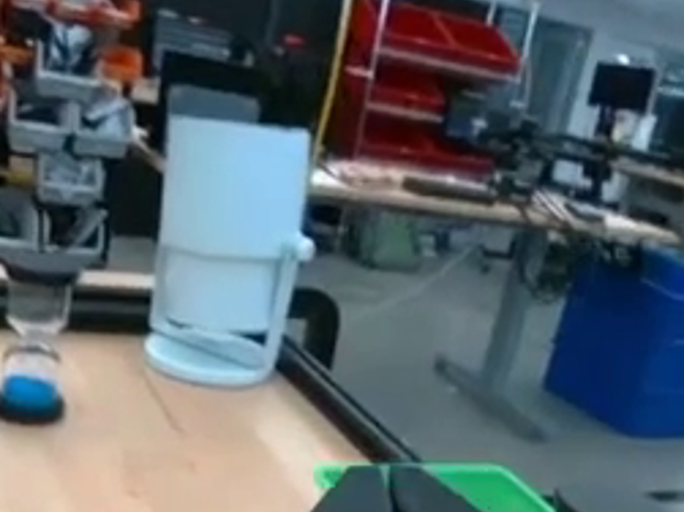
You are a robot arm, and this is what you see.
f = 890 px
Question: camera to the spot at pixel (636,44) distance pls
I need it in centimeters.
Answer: ~511.0cm

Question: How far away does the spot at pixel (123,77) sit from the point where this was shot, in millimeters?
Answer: ~2270mm

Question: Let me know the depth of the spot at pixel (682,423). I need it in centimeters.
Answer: ~307.9cm

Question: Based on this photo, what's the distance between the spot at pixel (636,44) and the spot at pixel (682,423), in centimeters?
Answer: ~271.2cm

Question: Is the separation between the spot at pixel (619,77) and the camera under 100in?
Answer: no

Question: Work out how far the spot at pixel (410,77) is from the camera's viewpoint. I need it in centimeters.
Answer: ~409.6cm

